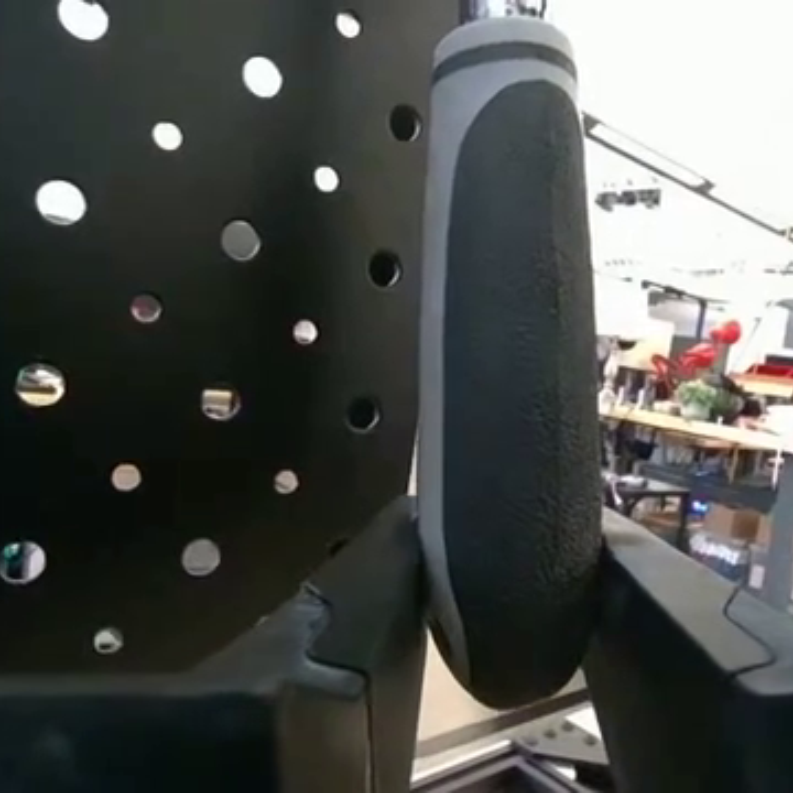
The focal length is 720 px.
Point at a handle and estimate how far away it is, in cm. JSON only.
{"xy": [507, 452], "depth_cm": 8.3}
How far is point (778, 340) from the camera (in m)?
4.898
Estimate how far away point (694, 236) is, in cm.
480.0
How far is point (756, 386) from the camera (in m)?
2.815
